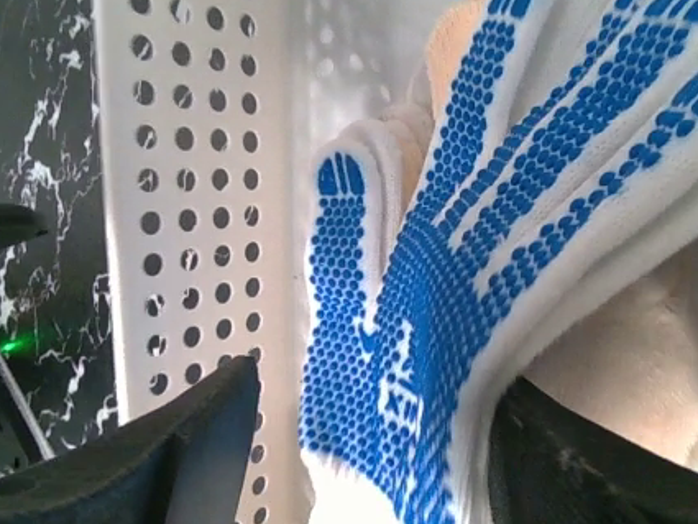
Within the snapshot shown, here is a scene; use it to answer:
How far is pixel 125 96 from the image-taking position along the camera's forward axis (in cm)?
22.0

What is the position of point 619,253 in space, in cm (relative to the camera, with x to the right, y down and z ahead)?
(5.4, -0.2, 12.6)

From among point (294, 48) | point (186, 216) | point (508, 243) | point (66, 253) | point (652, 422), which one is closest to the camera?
point (508, 243)

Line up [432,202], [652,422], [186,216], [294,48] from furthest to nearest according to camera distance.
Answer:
[294,48] → [186,216] → [432,202] → [652,422]

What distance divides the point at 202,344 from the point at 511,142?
149 mm

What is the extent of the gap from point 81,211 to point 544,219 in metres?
0.322

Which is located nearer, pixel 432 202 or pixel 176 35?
pixel 432 202

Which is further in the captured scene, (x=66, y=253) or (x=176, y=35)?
(x=66, y=253)

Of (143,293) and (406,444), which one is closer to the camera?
(406,444)

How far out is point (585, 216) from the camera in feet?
0.421

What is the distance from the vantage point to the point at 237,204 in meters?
0.260

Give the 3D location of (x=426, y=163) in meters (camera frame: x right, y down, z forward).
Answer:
(0.024, -0.031, 0.201)

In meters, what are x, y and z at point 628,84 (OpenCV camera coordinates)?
(0.059, -0.037, 0.133)

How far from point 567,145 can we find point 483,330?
0.045m

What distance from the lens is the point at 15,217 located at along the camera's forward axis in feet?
0.566

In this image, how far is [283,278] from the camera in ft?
0.930

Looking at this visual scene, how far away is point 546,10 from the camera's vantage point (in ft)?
0.550

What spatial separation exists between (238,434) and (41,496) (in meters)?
0.063

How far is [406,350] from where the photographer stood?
187 millimetres

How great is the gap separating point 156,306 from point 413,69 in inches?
4.99

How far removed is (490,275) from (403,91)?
0.115m

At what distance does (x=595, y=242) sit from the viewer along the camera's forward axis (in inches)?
4.88

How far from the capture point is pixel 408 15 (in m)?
0.234
